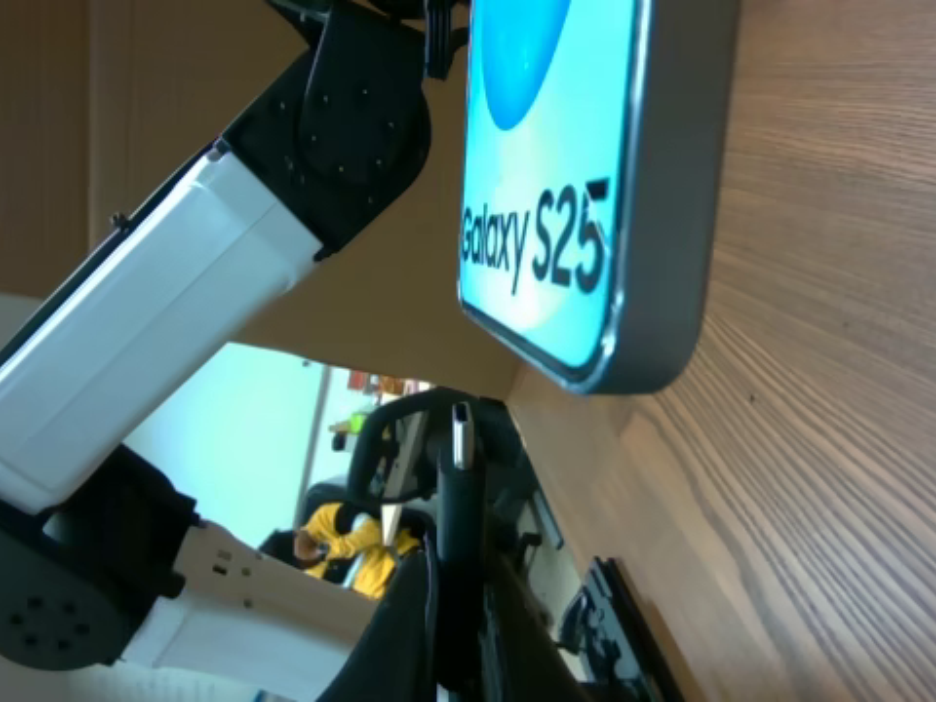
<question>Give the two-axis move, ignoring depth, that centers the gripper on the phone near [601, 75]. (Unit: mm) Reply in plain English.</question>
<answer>11 millimeters to the right and 70 millimeters up to line up with the phone near [601, 75].</answer>
